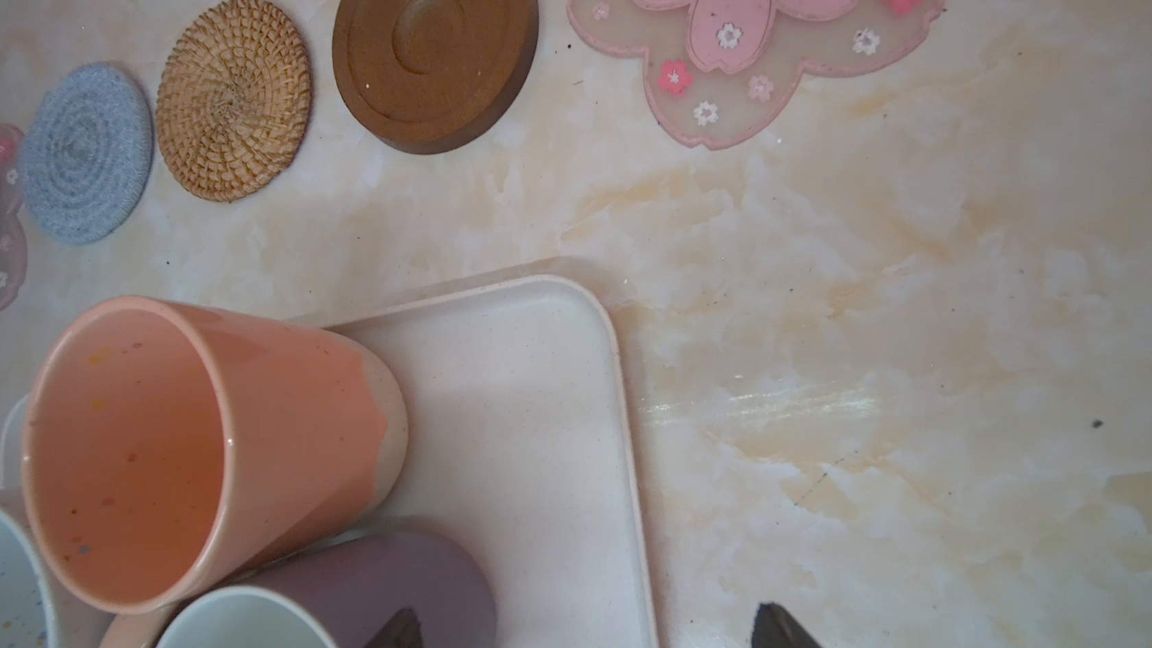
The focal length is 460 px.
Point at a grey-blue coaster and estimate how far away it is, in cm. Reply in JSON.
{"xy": [85, 153], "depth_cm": 28.3}
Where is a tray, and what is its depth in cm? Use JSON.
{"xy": [519, 472], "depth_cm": 20.7}
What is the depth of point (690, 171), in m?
0.199
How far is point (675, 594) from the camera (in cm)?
19.0
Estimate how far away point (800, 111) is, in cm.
18.9
